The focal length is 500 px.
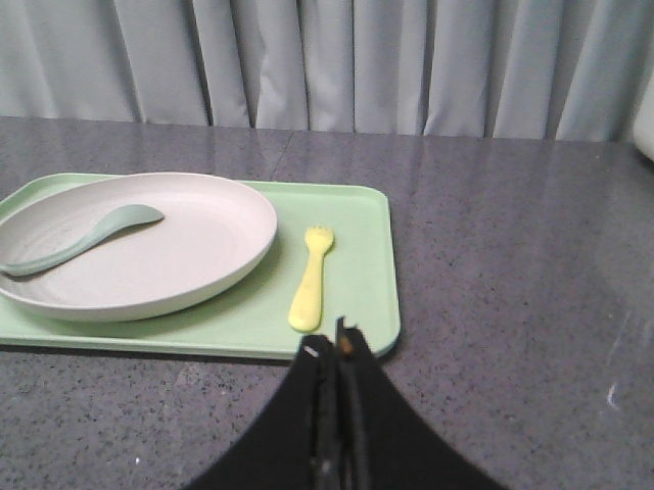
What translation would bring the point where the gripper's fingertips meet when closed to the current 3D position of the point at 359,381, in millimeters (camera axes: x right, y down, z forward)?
(3, -6, -28)

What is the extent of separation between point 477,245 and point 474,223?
0.147ft

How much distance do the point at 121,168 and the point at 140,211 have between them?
0.552 feet

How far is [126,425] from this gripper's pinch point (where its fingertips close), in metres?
0.212

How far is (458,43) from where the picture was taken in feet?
2.242

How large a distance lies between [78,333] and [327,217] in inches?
9.62

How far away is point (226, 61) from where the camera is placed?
72.4cm

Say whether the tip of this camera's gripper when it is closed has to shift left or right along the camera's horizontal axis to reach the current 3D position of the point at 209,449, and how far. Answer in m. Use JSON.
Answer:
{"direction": "left", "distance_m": 0.063}

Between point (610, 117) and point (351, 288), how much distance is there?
541mm

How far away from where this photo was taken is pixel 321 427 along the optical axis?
0.077 meters

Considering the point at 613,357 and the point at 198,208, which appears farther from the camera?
the point at 198,208

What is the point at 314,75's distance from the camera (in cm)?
73.1

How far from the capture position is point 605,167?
0.637 metres

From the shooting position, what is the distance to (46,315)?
33.2 cm

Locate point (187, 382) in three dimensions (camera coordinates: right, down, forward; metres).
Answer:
(-0.083, 0.091, 0.308)

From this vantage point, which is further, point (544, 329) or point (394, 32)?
point (394, 32)

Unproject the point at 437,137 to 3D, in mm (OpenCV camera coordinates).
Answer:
(168, -141, 741)

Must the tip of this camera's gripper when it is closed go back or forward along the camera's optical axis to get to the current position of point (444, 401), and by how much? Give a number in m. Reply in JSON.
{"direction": "forward", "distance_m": 0.182}

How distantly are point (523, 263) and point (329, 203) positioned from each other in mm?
198

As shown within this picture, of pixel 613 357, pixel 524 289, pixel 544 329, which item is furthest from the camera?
pixel 524 289

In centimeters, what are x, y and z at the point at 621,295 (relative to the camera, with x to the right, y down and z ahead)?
(23.2, 4.8, 39.5)

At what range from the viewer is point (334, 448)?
0.075m

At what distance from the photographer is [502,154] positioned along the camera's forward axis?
0.678m

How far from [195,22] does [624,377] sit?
0.666 m

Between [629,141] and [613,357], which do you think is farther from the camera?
[629,141]

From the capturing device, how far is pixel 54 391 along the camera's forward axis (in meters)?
0.302

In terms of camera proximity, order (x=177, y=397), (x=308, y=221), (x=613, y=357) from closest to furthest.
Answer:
(x=177, y=397), (x=613, y=357), (x=308, y=221)
